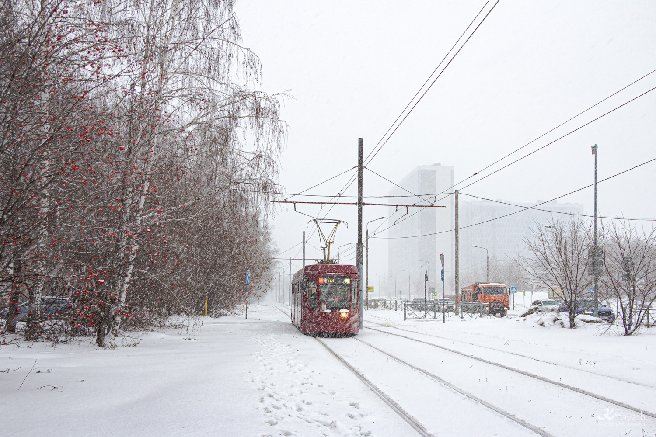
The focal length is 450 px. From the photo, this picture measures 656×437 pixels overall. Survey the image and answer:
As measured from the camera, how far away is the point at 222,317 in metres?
26.4

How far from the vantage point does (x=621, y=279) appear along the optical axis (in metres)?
14.5

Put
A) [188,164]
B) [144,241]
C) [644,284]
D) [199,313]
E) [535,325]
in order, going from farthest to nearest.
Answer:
[199,313] → [535,325] → [644,284] → [188,164] → [144,241]

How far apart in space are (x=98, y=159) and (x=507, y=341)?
12.0 m

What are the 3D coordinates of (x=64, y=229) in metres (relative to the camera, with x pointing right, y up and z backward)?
(-3.84, -0.16, -6.55)

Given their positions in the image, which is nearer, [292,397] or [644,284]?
[292,397]

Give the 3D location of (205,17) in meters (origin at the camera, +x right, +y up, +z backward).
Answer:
(-2.97, 4.89, -10.90)

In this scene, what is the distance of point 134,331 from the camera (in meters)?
13.5

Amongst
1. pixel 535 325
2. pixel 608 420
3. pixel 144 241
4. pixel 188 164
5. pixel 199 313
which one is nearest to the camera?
pixel 608 420

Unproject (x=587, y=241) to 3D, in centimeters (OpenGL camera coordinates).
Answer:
(972, -87, -1675)

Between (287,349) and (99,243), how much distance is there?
510cm

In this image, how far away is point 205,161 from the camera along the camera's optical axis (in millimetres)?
11094

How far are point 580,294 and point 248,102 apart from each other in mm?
12988

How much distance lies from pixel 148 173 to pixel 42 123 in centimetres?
260

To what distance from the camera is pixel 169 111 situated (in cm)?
1134

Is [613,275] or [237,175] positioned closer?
[237,175]

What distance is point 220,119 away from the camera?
11.0m

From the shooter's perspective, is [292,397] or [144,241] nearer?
[292,397]

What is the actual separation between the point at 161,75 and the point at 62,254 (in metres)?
4.15

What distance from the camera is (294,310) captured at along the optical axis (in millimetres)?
19734

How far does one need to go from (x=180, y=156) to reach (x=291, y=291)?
44.3 feet

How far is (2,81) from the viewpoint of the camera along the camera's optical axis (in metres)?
5.04

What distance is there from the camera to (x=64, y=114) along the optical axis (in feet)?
16.9
